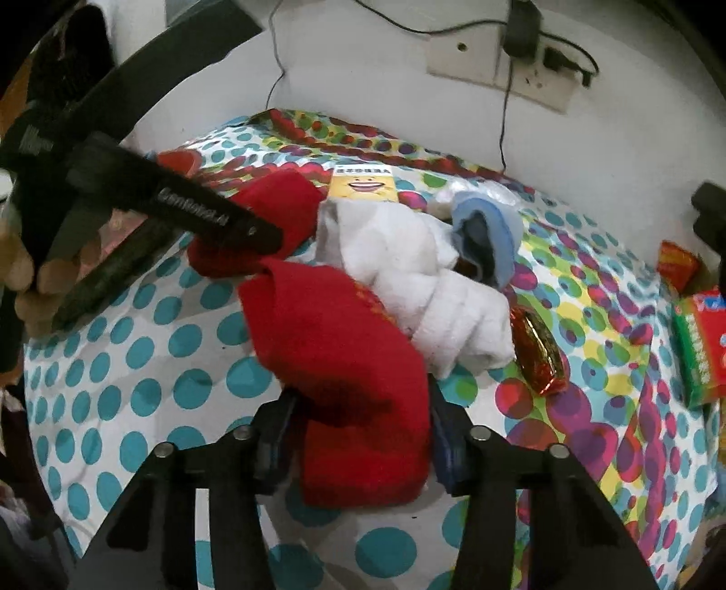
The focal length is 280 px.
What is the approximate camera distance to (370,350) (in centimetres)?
8.8

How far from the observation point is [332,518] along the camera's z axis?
0.089 metres

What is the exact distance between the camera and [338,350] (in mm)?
85

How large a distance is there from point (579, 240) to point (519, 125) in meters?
0.145

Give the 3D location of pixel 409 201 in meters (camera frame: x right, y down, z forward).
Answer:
(0.042, -0.096, 0.236)

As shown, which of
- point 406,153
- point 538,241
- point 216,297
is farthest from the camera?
point 406,153

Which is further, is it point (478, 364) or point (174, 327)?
point (174, 327)

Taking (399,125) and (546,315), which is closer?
(546,315)

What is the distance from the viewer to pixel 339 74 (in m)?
0.295

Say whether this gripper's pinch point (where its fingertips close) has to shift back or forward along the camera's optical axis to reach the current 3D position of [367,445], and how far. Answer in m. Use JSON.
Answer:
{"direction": "back", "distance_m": 0.040}

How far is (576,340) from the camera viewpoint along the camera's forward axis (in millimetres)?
145

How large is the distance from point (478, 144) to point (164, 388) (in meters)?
0.382

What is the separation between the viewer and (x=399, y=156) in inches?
12.15

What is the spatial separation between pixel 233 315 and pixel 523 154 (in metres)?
0.337

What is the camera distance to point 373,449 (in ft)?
0.291

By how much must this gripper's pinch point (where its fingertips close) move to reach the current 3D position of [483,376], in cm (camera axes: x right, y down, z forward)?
(6.1, -0.1, 0.3)

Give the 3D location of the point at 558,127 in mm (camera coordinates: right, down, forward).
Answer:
(216, -199, 202)

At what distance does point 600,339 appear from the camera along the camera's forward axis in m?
0.144

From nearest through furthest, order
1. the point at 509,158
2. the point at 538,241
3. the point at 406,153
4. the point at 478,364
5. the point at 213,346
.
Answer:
the point at 478,364
the point at 213,346
the point at 538,241
the point at 509,158
the point at 406,153

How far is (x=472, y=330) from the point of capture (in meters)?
0.106

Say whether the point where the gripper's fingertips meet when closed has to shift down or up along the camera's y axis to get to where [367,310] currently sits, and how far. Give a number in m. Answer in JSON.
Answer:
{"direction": "up", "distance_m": 0.036}

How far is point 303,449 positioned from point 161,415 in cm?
8.7

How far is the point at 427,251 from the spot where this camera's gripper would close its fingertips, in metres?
0.072

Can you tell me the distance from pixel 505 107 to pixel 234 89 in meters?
0.504

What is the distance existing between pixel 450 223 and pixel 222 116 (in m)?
0.591

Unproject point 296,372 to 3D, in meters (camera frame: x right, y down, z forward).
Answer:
(-0.021, 0.020, 0.085)
